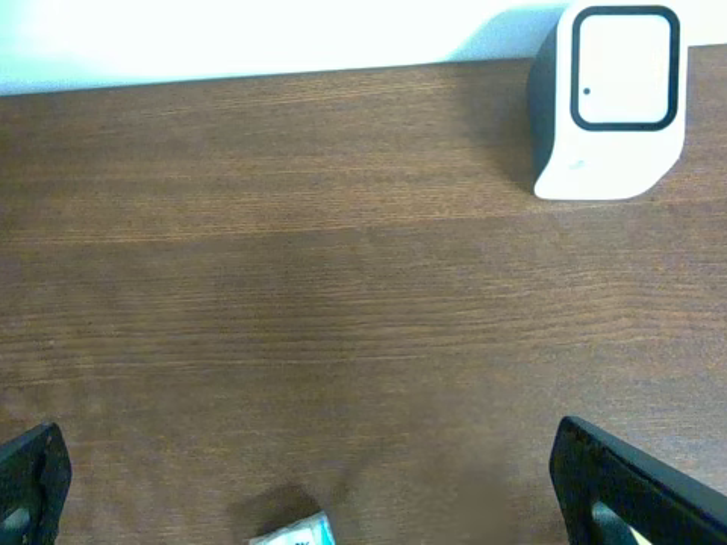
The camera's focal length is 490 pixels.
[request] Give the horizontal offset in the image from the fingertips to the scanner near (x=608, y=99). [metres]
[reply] Right 0.204 m.
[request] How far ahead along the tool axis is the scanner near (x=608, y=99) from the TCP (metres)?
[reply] 0.286 m.
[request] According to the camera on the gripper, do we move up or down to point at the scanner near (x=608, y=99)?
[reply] Up.
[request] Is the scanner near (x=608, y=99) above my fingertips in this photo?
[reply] Yes.
